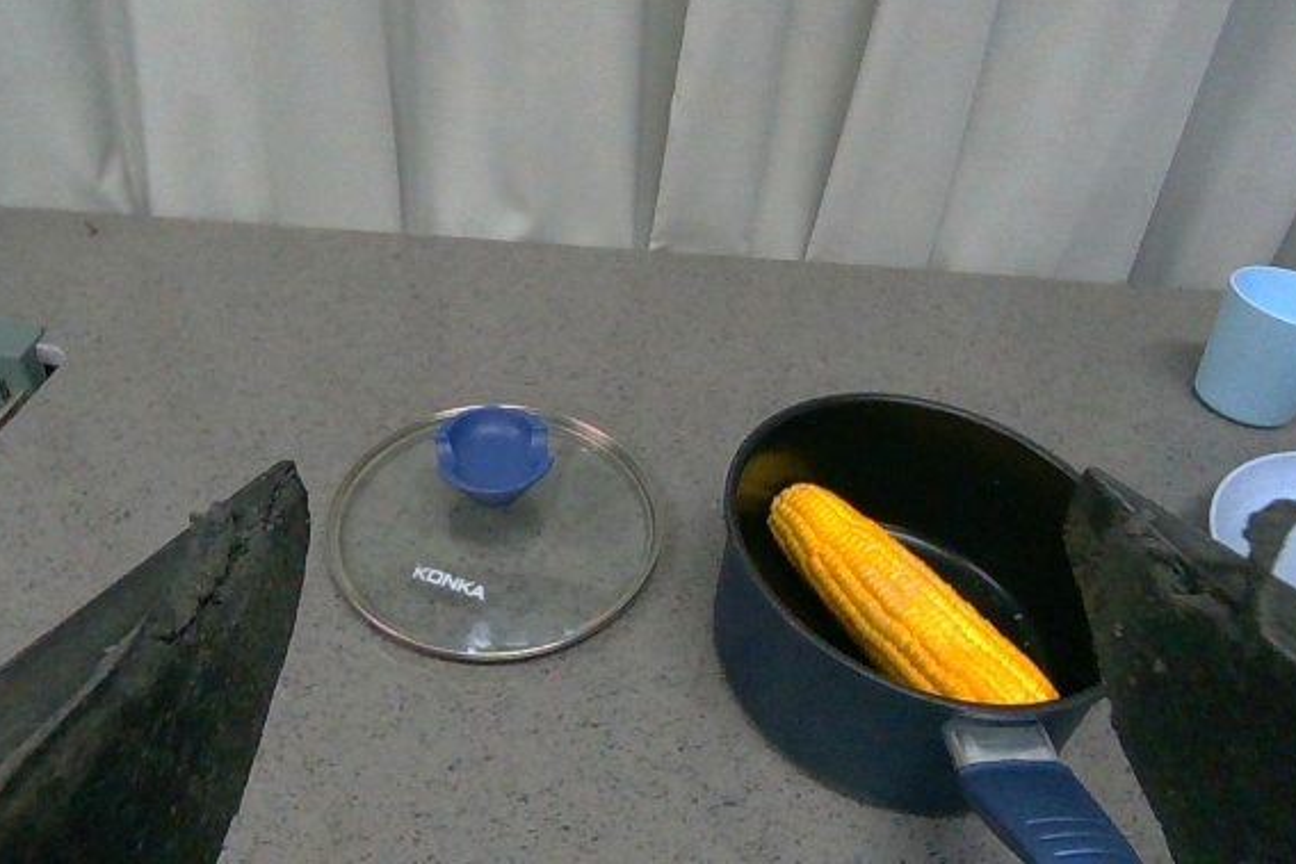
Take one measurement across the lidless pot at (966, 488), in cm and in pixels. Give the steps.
Physical span ≈ 18.0 cm
Edge pixels: (869, 395), (936, 812)
Span in the image = √((936 - 869)² + (812 - 395)²) = 422 px
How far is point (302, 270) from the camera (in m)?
0.673
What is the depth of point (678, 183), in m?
0.684
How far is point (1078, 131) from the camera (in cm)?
66.0
